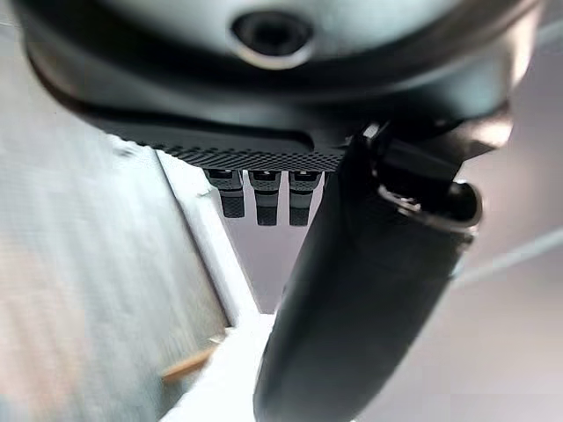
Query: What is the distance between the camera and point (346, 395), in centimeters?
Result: Estimated at 7.4 centimeters.
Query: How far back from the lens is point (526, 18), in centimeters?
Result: That's 4.1 centimeters.
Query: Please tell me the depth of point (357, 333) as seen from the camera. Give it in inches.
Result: I'd say 2.6 inches.
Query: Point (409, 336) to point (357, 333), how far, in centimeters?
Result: approx 1.2 centimeters
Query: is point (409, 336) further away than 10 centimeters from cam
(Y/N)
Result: N
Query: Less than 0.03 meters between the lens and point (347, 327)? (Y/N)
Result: N
